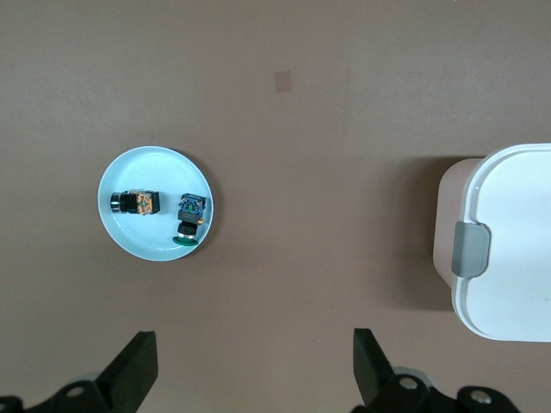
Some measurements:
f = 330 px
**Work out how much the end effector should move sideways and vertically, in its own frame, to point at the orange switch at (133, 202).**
Left: 0.212 m, up: 0.043 m.

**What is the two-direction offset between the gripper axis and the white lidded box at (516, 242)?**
Right: 0.278 m, up: 0.008 m.

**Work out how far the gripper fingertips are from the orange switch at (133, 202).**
About 0.412 m.

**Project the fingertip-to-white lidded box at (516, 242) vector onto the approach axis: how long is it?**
About 0.210 m.

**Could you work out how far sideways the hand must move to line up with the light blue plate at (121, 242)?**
Left: 0.245 m.

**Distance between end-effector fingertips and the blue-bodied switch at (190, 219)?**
About 0.372 m.

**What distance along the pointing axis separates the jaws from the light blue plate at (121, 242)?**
About 0.375 m.

